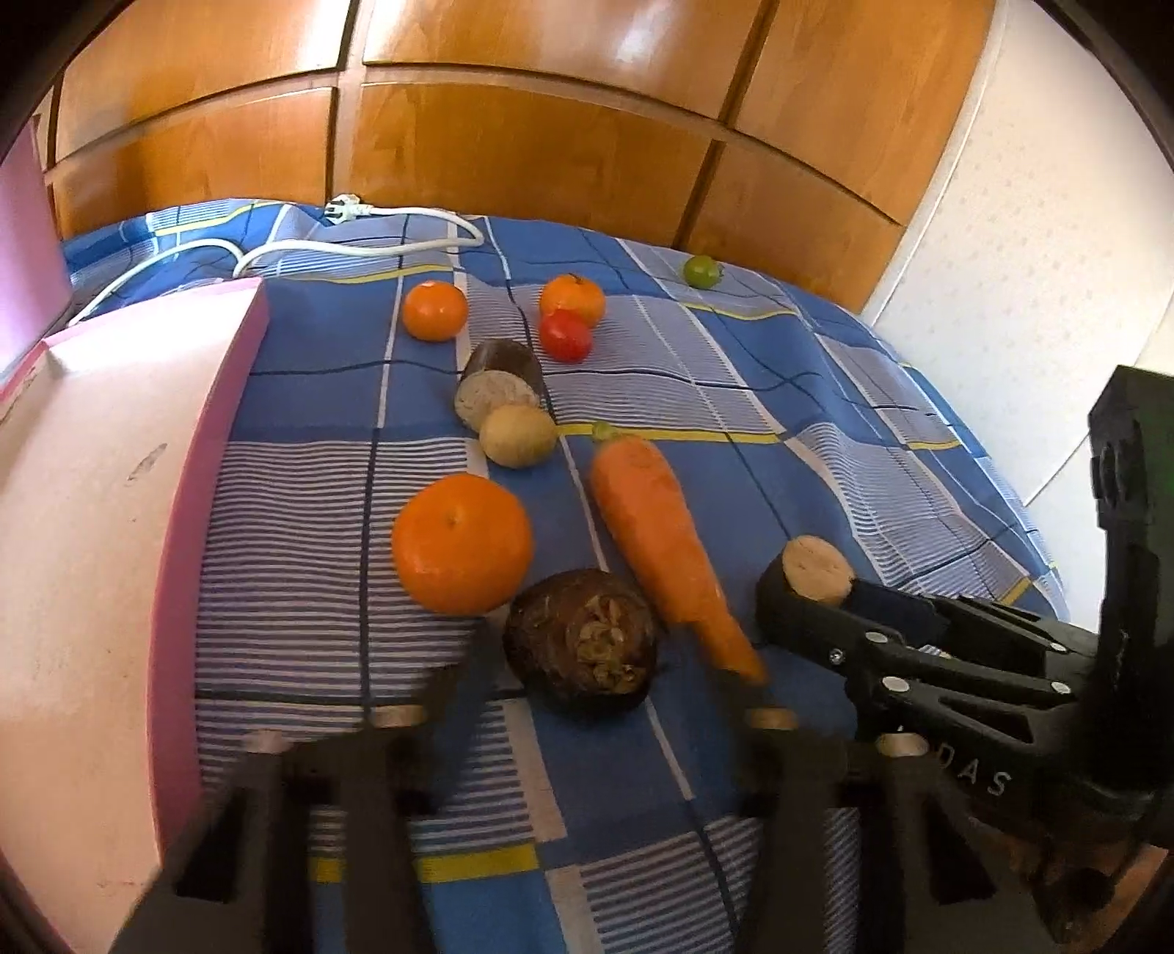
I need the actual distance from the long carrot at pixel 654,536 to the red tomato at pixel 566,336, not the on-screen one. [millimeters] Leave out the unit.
133
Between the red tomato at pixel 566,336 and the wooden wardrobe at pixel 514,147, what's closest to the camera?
red tomato
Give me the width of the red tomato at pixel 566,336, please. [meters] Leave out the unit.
0.029
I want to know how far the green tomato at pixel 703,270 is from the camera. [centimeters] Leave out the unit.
35.3
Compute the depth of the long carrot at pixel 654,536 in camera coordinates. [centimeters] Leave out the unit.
14.3
